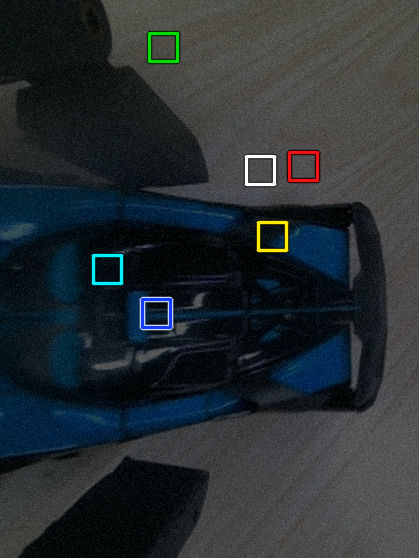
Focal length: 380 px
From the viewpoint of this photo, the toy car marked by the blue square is 9 cm away.
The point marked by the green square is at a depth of 13 cm.
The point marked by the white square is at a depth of 15 cm.
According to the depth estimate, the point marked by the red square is 16 cm from the camera.
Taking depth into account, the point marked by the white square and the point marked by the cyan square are 8 cm apart.
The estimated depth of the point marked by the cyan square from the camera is 9 cm.
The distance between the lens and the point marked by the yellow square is 11 cm.
